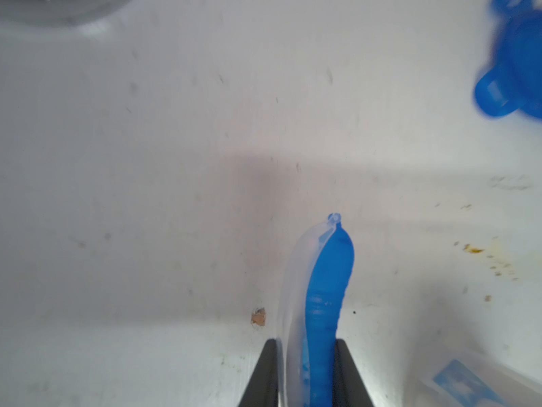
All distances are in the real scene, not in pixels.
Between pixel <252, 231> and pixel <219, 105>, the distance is 8.6 cm.
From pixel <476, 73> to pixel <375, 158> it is 10.8 cm.
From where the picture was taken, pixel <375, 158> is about 15.8 cm away.
